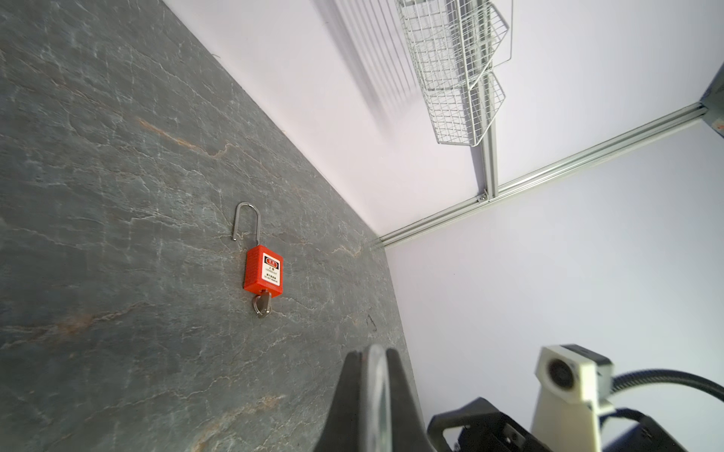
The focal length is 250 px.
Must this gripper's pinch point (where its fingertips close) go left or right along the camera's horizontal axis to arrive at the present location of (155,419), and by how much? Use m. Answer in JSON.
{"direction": "left", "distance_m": 0.138}

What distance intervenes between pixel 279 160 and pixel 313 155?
0.15 meters

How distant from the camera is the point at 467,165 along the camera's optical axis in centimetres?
73.1

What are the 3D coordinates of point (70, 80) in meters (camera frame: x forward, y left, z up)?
(0.192, 0.224, 0.100)

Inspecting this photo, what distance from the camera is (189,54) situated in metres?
0.33

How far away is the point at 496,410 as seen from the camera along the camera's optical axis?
230 millimetres

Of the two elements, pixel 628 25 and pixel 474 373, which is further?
pixel 474 373

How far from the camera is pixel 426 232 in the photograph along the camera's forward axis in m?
0.89

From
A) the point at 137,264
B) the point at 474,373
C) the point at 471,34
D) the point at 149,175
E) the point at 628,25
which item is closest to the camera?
the point at 137,264

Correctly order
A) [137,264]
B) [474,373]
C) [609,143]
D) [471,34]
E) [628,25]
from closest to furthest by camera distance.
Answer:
[137,264] → [471,34] → [628,25] → [474,373] → [609,143]

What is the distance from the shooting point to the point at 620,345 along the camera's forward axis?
588mm

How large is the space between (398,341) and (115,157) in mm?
635

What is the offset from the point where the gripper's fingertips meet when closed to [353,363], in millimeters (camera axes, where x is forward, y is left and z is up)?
(-10, 4, 7)

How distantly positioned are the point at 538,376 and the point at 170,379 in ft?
0.95

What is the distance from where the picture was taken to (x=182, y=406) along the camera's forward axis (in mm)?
182

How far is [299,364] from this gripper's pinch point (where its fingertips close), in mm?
248

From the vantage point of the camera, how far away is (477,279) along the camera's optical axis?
2.516 ft

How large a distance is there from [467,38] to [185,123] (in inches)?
17.50

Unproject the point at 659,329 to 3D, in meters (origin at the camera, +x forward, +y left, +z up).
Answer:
(0.572, -0.660, -0.226)

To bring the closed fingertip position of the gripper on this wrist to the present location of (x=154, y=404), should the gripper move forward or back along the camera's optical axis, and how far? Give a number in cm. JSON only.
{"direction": "forward", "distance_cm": 7.4}

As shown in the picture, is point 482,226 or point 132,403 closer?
point 132,403

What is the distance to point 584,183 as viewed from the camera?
74.9cm

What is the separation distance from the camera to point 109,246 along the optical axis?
177mm

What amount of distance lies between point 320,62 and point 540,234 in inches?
28.52

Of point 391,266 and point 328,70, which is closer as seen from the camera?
point 328,70

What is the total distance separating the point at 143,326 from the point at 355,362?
7.13 inches

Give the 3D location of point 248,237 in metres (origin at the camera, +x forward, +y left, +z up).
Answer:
(0.303, 0.141, -0.016)
